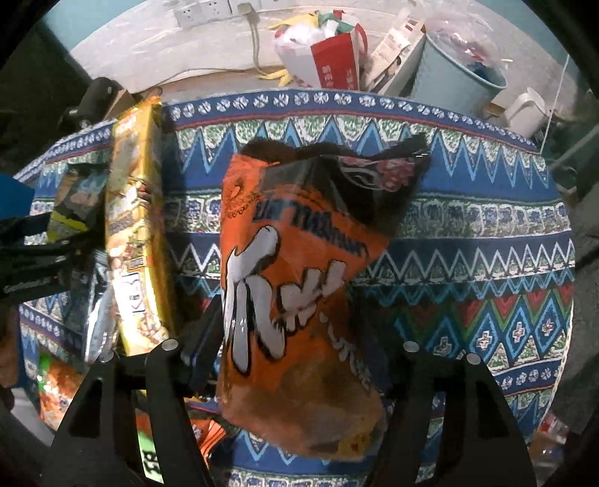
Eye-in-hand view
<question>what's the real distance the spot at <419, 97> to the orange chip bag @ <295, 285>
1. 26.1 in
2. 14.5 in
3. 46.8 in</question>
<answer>1</answer>
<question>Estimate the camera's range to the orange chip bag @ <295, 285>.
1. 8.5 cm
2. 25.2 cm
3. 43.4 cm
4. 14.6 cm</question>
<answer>1</answer>
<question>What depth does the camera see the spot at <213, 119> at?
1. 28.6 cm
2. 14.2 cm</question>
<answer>2</answer>
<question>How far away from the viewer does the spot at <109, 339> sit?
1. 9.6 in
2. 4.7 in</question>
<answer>2</answer>
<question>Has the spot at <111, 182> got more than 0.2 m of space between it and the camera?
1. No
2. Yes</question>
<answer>1</answer>
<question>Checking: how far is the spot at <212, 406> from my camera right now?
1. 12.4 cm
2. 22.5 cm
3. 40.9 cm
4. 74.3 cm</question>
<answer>1</answer>
